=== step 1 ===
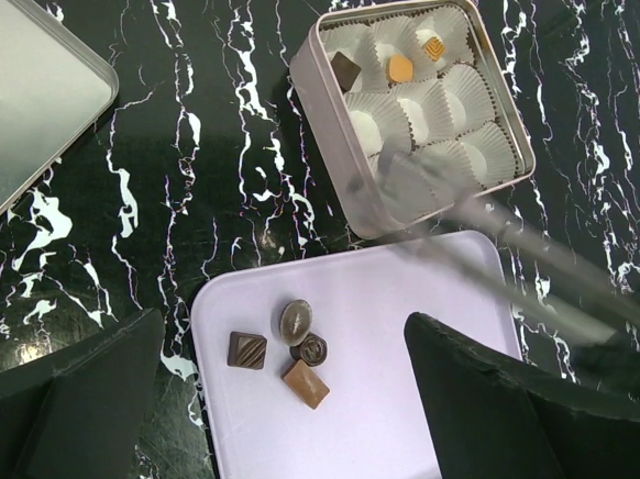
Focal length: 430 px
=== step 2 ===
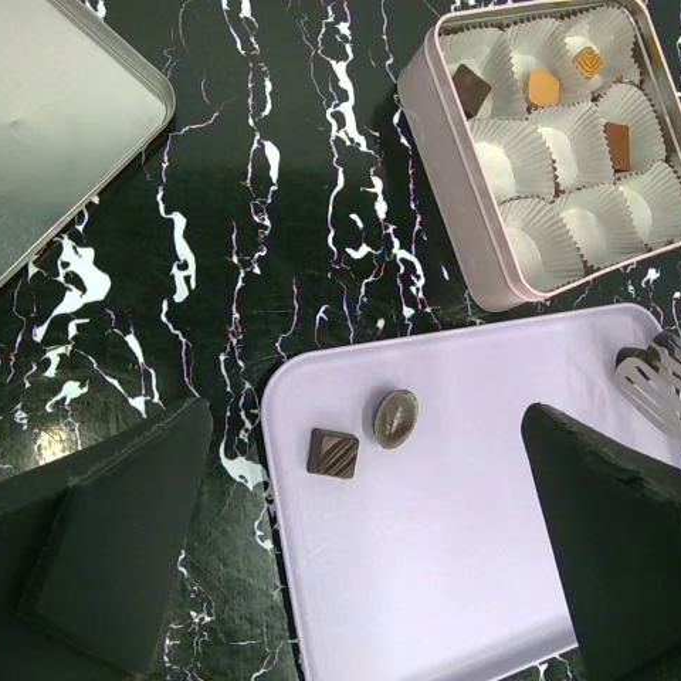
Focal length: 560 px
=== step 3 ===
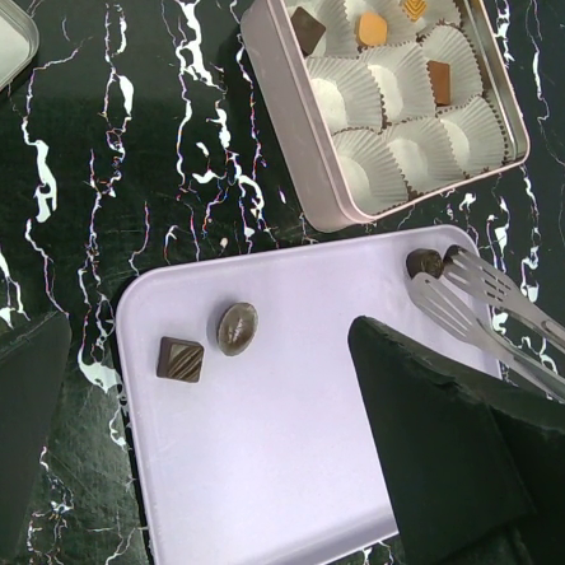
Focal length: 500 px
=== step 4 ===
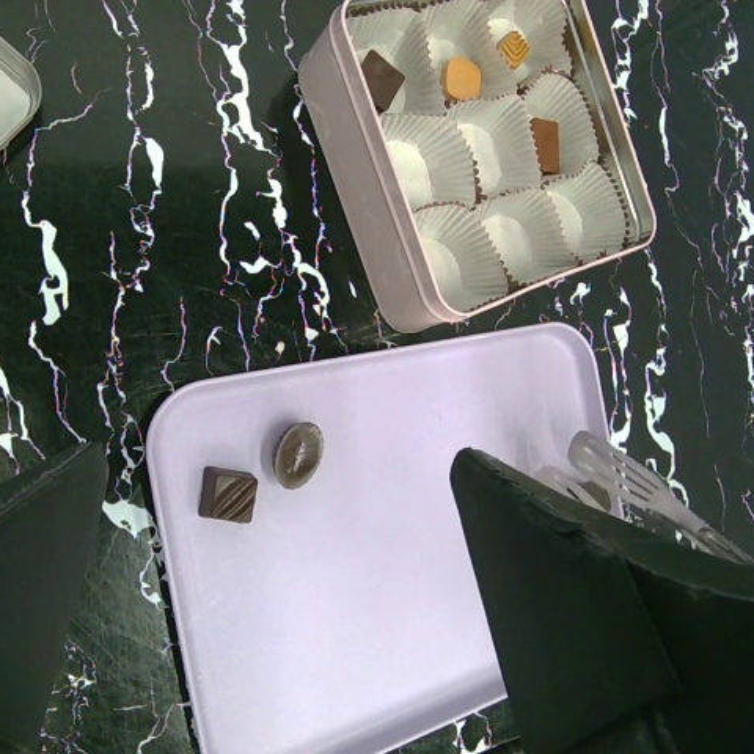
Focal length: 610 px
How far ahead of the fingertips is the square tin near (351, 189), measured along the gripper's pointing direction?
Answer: approx. 23.3 cm
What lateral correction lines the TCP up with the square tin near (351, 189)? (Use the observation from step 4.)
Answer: 3.8 cm right
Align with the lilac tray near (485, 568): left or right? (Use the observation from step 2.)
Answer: right
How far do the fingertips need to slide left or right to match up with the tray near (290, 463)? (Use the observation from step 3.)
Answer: 5.5 cm right
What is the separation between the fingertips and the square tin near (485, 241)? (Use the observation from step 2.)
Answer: approx. 22.3 cm
